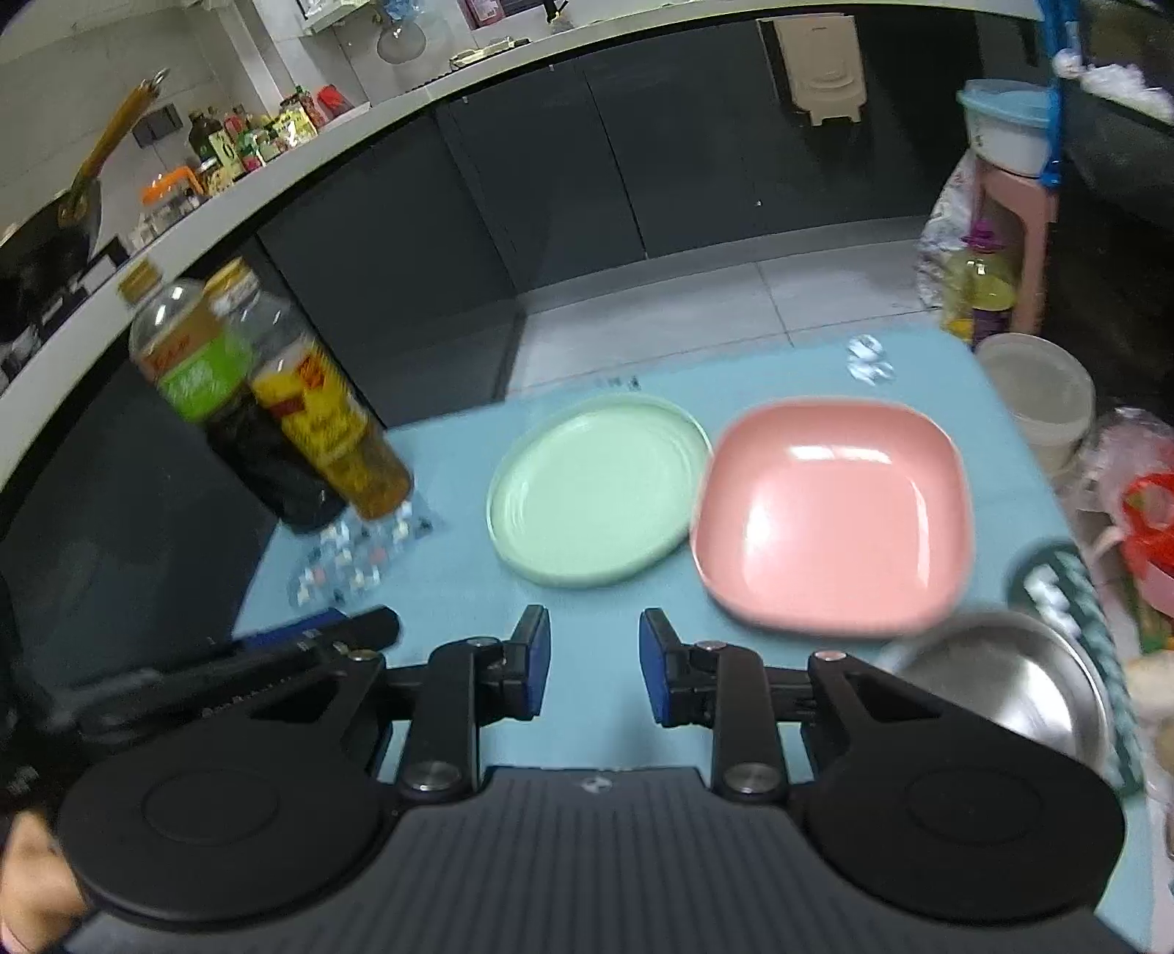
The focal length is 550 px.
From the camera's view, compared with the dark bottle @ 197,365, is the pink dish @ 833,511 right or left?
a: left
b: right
b
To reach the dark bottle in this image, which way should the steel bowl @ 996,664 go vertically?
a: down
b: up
b
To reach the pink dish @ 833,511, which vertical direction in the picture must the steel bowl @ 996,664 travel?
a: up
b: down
a
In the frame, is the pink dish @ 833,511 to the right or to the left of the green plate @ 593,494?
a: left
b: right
b
